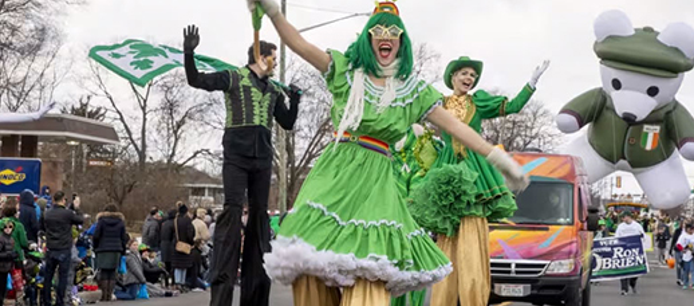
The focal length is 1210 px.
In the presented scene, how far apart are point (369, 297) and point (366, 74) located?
47.6 inches

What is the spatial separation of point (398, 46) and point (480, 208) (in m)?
3.16

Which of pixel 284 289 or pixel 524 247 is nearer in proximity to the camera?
pixel 524 247

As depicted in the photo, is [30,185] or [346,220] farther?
[30,185]

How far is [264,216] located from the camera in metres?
7.83

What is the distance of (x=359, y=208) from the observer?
6092 millimetres

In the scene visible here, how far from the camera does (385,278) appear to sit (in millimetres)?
5948

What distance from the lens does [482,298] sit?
30.7ft

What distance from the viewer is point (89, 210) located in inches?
2388

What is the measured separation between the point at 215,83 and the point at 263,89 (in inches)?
15.1

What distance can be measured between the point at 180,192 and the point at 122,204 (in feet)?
17.9

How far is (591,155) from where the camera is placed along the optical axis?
19.7 metres

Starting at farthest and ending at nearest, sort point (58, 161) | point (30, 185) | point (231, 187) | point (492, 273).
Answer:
point (58, 161) > point (30, 185) > point (492, 273) > point (231, 187)

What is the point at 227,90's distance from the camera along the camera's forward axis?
7.76m

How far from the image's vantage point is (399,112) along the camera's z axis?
6.41 meters

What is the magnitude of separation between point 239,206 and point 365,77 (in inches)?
69.1

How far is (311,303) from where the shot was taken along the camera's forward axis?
6159 mm

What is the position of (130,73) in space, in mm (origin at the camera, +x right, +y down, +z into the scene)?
(-1340, -494, 7453)

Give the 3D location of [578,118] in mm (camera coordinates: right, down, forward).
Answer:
(3667, -543, 19262)

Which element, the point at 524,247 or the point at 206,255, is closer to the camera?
the point at 524,247

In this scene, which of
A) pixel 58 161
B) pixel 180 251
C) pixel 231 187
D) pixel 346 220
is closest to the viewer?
pixel 346 220

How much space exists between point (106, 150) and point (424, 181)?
6338cm

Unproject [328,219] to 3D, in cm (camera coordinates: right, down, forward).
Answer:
(-9, 33, 602)
